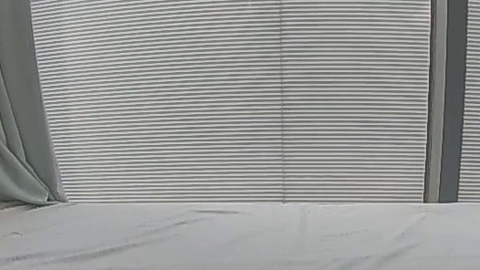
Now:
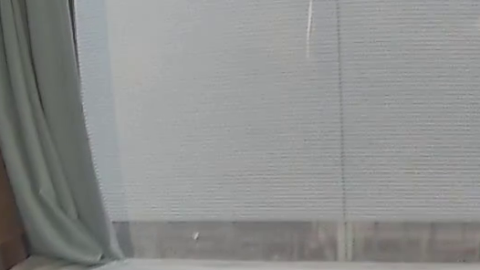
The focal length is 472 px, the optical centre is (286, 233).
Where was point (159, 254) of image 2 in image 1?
[104, 199]
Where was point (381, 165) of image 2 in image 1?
[316, 112]
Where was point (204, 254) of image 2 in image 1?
[148, 198]
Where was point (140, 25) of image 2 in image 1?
out of view
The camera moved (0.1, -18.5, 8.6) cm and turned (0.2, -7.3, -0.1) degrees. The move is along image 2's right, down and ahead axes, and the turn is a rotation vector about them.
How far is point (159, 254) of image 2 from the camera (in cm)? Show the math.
Same point in image 1: (104, 199)
Lens distortion: too large to triangulate
Estimated depth ≈ 160.2 cm
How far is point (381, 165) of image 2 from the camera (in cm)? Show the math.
Same point in image 1: (316, 112)
Lens distortion: small
Corrected for the turn = (316, 112) rotated by (-0.2, 7.3, 0.1) degrees = (377, 112)
Disparity in y = 112 - 165 = -53 px
Pixels from centre = 112 - 233 = -121 px
Depth = (focal length × move down - pixels from centre × move ahead) / disparity = (472 × (-18.5) - (-121) × 8.6) / (-53) = (-8732 - (-1040.6)) / (-53) = -7691.4 / (-53) = 145.1 cm
